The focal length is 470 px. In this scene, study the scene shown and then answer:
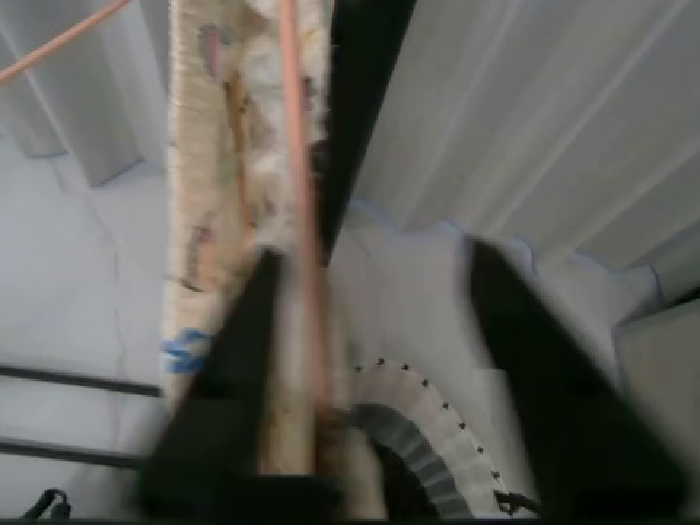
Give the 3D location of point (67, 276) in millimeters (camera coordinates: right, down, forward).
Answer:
(-651, 32, 1060)

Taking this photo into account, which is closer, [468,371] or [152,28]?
[152,28]

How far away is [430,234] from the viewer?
126.5cm

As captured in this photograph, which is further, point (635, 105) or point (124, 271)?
point (124, 271)

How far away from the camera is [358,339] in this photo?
1.124m

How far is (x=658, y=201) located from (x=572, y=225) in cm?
18.1

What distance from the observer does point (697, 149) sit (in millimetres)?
863

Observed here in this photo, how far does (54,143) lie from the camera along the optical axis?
1.133 m

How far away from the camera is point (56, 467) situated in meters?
0.894

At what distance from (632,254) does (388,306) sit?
68.4 cm

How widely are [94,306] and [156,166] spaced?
1.256ft

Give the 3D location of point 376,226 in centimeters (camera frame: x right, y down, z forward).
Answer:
(6.9, -9.5, 124.4)

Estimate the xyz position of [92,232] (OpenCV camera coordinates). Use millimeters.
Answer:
(-622, -72, 1113)

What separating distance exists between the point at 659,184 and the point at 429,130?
0.506m

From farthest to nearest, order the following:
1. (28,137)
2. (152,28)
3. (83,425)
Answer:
(28,137)
(83,425)
(152,28)

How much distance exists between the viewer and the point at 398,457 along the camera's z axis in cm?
87.6

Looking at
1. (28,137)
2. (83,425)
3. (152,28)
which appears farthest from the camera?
(28,137)

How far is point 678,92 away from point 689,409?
27.30 inches

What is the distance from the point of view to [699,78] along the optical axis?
2.437 feet

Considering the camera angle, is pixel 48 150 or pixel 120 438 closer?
pixel 120 438

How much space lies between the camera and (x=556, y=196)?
3.485 ft

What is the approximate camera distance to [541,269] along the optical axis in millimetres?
1305

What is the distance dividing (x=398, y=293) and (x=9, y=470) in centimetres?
89.6
